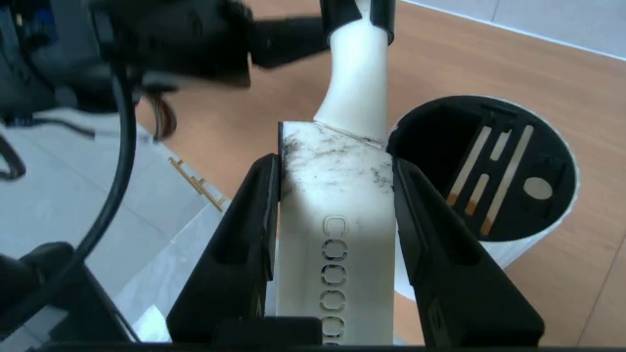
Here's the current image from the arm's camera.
Camera distance of the spot at pixel [309, 158] (cm)? No need to be exact. 13
Camera distance of the spot at pixel [462, 113] (cm)? No need to be exact. 28
Camera distance of the spot at pixel [537, 276] (cm)? No need to be exact. 39
Camera distance of the spot at pixel [607, 178] (cm)? No need to be exact. 44
